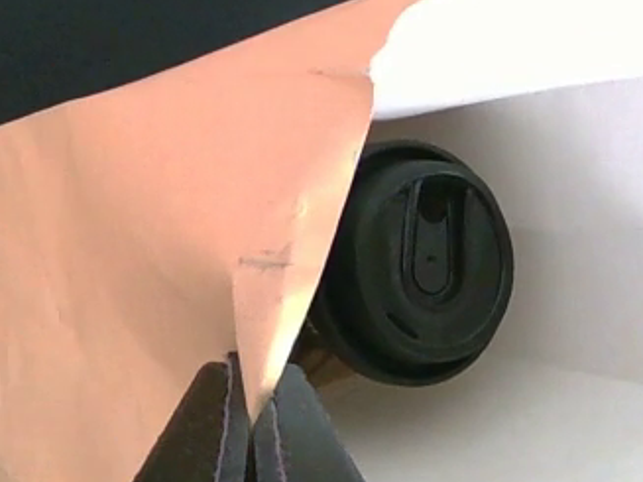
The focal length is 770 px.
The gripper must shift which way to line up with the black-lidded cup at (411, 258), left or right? right
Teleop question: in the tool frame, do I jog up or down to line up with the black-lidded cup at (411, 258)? down
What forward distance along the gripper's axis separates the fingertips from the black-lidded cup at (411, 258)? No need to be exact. about 0.15 metres
